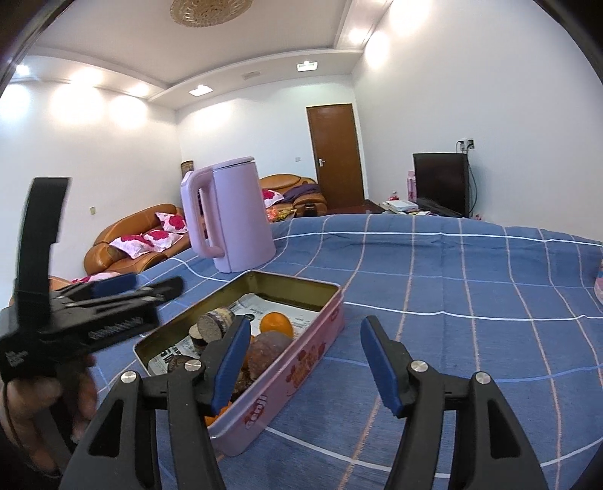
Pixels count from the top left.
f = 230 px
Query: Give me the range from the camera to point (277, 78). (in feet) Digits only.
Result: 11.0
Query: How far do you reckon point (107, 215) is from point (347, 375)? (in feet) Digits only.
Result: 10.5
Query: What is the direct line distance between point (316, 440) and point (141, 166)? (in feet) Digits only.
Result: 13.0
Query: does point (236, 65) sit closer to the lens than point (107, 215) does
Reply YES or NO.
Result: NO
